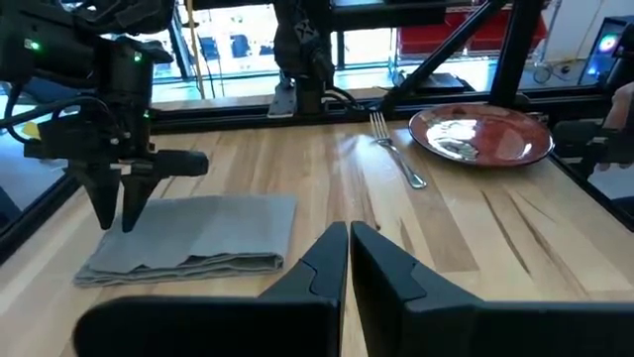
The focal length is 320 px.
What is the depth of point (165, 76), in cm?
303.5
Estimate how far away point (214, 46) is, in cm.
292.4
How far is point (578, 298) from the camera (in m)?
0.309
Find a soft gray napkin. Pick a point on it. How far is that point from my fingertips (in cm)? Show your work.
Where the fingertips would meet: pixel (349, 237), depth ≈ 11.0 cm
Soft gray napkin: pixel (212, 236), depth ≈ 39.6 cm
Ahead = object depth − fingertip depth = 39.6 − 11.0 = 28.6 cm
Right of the fingertips ≈ -14.3 cm
Down from the fingertips ≈ 4.9 cm
Straight-line distance = √(ahead² + right² + down²) = √(28.6² + (-14.3)² + 4.9²) = 32.3 cm
